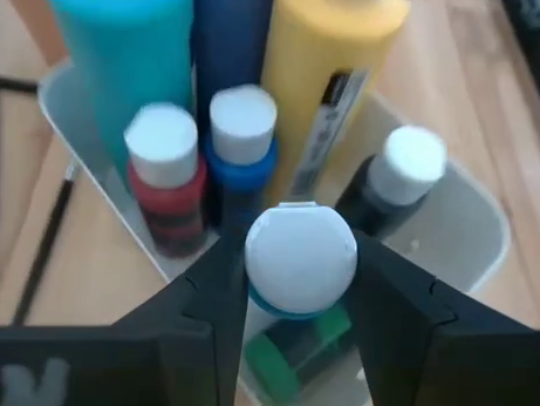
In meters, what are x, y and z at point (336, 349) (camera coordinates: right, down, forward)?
(0.031, 0.069, 0.178)

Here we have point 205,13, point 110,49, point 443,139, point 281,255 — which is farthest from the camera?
point 443,139

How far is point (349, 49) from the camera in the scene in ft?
0.435

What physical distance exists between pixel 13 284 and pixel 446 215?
0.235m

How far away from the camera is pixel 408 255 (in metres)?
0.211

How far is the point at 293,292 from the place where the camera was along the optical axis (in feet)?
0.288

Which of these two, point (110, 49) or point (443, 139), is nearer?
point (110, 49)

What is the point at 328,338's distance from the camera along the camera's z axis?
17.6 cm

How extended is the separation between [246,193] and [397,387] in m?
0.112

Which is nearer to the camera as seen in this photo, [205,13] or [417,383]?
[417,383]

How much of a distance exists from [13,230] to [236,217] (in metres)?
0.137

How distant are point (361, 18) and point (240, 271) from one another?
0.317 ft

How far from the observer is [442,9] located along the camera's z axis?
1.226 ft

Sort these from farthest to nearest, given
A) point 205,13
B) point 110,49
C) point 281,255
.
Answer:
point 205,13 → point 110,49 → point 281,255

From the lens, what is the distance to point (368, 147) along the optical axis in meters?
0.211

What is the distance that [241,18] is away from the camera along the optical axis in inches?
6.01

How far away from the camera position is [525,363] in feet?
0.134

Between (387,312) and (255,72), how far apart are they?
0.135 metres

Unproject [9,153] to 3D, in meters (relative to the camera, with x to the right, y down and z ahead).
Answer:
(-0.168, -0.032, 0.241)

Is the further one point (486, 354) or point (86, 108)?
point (86, 108)

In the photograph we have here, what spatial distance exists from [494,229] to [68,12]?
0.616ft

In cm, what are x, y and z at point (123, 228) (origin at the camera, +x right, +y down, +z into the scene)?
(-8.9, 1.5, 22.9)

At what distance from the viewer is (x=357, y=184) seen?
0.165 m
